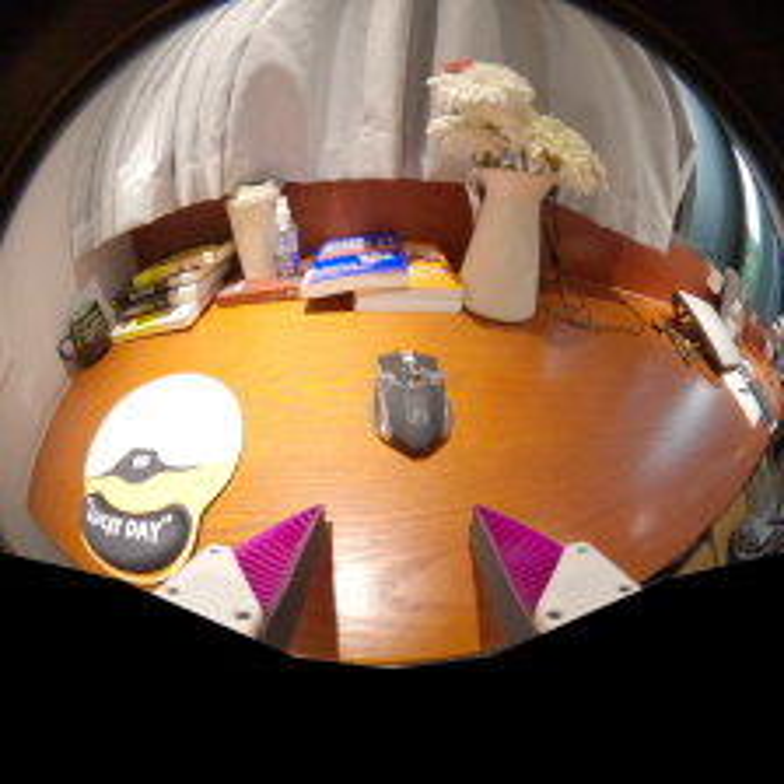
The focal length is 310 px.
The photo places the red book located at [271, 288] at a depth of 43 centimetres.
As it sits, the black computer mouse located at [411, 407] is 4 centimetres tall.
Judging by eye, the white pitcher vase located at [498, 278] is 38 centimetres from the camera.
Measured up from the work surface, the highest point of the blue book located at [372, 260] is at 6 centimetres.
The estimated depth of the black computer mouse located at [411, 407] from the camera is 24 centimetres.
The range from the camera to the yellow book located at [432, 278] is 42 centimetres.
